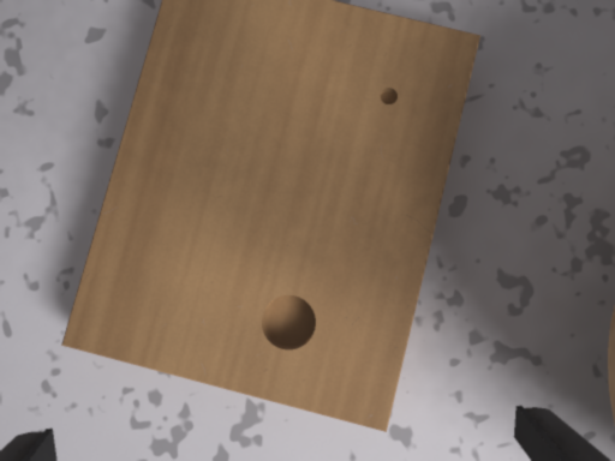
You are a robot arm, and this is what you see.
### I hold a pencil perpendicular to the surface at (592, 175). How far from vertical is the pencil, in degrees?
0

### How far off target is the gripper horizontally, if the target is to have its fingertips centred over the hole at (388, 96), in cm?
8

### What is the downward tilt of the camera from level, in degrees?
85

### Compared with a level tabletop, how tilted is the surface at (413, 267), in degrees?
0

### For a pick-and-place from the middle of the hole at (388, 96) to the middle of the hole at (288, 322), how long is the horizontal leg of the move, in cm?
7

